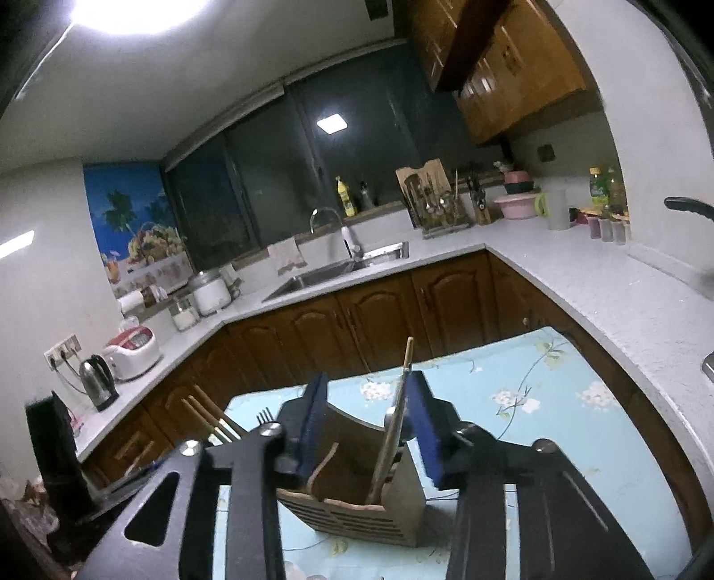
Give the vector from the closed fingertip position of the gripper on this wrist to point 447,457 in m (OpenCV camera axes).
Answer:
(0.024, 0.007, -0.061)

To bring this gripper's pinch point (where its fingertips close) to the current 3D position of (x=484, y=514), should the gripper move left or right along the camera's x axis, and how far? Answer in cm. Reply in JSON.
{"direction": "right", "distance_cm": 2.7}

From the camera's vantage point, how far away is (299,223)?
1.87m

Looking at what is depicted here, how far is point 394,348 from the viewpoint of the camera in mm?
1337

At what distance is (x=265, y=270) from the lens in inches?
74.51

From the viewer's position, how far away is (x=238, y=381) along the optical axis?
1420 millimetres

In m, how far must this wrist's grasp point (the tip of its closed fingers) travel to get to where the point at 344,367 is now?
1.33

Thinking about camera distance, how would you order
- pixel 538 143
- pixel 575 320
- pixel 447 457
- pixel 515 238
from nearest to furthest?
pixel 447 457 < pixel 575 320 < pixel 515 238 < pixel 538 143

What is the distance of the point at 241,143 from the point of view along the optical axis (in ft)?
5.66

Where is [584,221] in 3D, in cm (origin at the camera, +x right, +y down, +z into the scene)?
(92.9, -35.5, 82.9)

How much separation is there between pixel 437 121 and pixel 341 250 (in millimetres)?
1105

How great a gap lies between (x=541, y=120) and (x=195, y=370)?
6.369 ft

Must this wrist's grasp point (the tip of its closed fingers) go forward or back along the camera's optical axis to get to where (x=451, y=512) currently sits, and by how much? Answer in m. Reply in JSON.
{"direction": "forward", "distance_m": 0.111}

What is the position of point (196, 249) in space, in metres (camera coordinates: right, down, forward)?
(-1.464, -0.503, 2.070)

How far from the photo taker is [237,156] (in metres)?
1.77

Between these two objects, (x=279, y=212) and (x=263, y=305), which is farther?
(x=279, y=212)

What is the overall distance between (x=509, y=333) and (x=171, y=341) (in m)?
1.87

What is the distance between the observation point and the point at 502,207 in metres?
1.32

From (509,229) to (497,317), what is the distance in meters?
0.42

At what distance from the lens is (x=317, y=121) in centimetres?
160.8

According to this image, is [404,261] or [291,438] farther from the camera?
[404,261]

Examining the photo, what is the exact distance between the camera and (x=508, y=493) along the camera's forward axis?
23.0 cm

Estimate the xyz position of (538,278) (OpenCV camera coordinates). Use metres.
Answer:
(0.438, -0.069, 0.583)

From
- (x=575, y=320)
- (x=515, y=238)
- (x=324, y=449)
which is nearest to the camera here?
(x=324, y=449)

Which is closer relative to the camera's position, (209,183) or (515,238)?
(515,238)

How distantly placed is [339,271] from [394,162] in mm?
828

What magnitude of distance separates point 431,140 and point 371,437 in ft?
5.98
